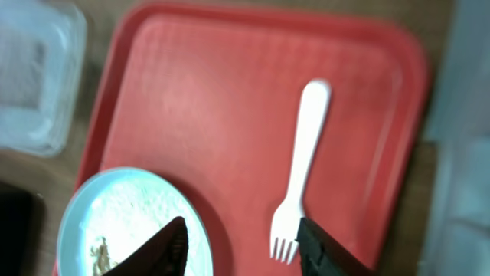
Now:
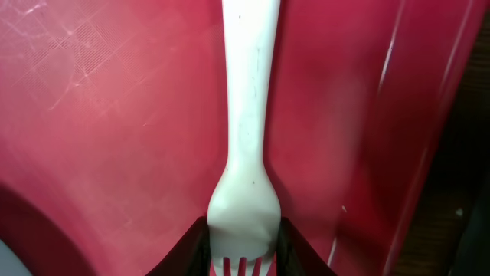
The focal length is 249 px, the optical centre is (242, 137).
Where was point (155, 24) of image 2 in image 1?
[278, 150]
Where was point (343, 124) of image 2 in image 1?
[353, 201]
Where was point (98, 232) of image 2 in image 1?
[237, 230]
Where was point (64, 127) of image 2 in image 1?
[236, 183]
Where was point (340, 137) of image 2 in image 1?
[352, 207]
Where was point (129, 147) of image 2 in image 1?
[259, 195]
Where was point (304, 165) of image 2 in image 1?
[334, 218]
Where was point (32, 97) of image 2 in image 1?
[228, 170]
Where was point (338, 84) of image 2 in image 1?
[351, 183]
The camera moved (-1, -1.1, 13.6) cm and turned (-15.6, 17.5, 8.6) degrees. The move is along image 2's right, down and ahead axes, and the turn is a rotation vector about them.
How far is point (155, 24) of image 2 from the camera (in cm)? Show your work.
Match in image 1: (278, 150)
Lens distortion: small
Without the rotation = (278, 150) rotated by (15.6, -17.5, -8.6) degrees = (197, 81)
Parallax in y = 81 - 24 = 57 px
Pixels from centre = 81 - 137 = -56 px
Depth = (focal length * move down - pixels from centre * move ahead) / parallax = (249 * (-1.1) - (-56) * 13.6) / 57 = (-273.9 - (-761.6)) / 57 = 487.7 / 57 = 8.6 cm
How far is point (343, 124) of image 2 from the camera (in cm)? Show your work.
Match in image 1: (353, 201)
Lens distortion: small
Without the rotation = (353, 201) rotated by (15.6, -17.5, -8.6) degrees = (271, 119)
Parallax in x = 271 - 343 = -72 px
Pixels from centre = 271 - 242 = 29 px
Depth = (focal length * move right - pixels from centre * move ahead) / parallax = (249 * (-1) - 29 * 13.6) / (-72) = (-249 - 394.4) / (-72) = -643.4 / (-72) = 8.9 cm
